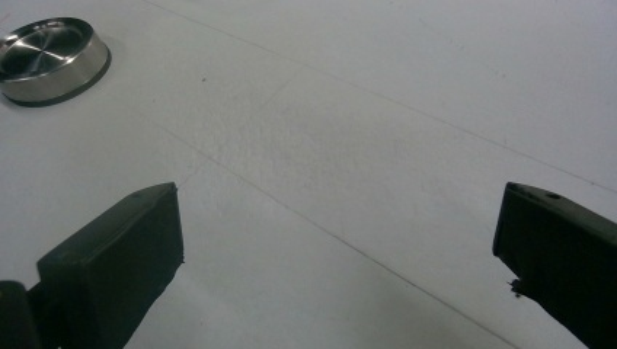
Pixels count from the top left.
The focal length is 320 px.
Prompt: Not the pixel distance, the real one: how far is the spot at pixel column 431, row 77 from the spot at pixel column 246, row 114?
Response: 4.7 inches.

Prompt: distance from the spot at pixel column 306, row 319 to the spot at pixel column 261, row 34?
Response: 8.0 inches.

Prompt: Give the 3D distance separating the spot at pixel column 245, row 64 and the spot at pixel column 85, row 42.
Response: 4.3 inches.

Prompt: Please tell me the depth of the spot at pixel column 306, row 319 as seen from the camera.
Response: 5.1 inches.

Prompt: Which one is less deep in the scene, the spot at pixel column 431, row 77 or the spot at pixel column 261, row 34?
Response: The spot at pixel column 431, row 77.

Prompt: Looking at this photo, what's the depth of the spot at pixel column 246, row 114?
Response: 7.7 inches.

